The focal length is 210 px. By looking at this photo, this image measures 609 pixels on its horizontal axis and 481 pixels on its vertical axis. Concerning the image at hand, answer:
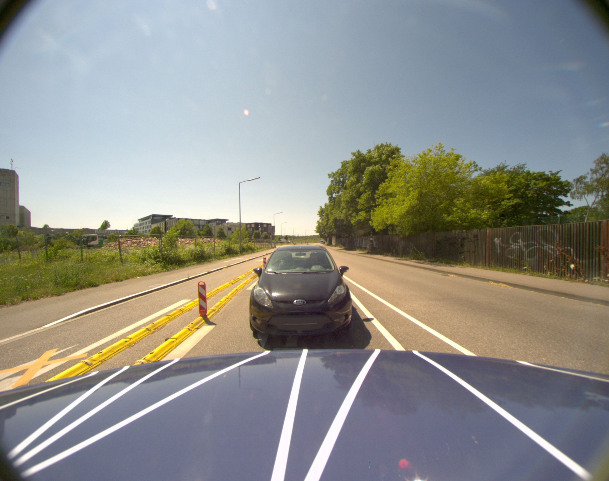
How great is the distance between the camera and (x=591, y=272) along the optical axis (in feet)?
23.6

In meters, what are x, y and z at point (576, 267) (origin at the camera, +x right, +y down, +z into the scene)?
(9.59, 0.87, 7.58)

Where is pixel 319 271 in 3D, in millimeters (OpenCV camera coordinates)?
(336, 679, 5072)

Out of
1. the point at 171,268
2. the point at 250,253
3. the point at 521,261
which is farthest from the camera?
the point at 250,253

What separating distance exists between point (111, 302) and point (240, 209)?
19.0 m

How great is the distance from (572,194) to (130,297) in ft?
265

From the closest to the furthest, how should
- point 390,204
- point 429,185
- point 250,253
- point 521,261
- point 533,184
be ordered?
point 521,261
point 429,185
point 390,204
point 250,253
point 533,184

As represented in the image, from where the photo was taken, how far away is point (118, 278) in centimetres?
850

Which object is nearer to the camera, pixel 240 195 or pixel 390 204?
pixel 390 204

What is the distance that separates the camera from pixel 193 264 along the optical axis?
47.6 ft

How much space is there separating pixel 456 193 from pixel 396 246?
7.38 metres

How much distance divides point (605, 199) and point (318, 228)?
64.0m

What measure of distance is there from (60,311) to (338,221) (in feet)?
96.6

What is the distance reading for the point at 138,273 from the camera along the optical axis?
31.9ft

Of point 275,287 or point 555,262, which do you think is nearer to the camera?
point 275,287

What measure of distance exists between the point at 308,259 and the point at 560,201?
6823 centimetres

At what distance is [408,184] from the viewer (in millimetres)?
14543

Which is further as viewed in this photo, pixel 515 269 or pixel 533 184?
pixel 533 184

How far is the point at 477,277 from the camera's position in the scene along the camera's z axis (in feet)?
30.4

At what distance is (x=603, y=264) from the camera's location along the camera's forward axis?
6918 mm

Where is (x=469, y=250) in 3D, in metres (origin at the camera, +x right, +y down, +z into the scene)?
(9.24, 0.40, 12.04)

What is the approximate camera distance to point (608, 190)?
4536cm

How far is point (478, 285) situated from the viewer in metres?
8.26
